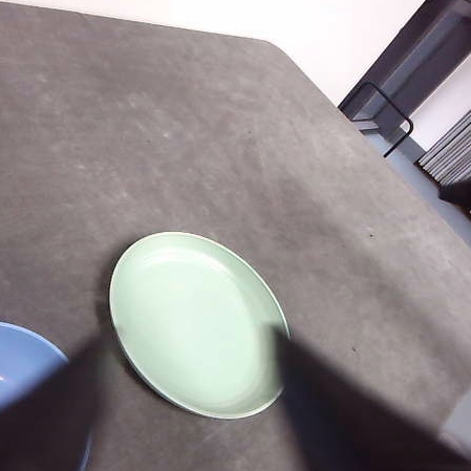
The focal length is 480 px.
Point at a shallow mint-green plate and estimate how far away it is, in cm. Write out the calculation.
Position in the image: (193, 313)
Opposite edges: (125, 251), (274, 400)
Span in the image = sqrt((274 - 125)**2 + (400 - 251)**2) = 211 px
Real span ~ 19.6 cm
Depth = focal length * real span / span in the image = 480 * 19.6 / 211 = 44.6 cm
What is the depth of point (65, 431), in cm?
8.4
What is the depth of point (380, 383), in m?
0.563
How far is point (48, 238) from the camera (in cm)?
46.2
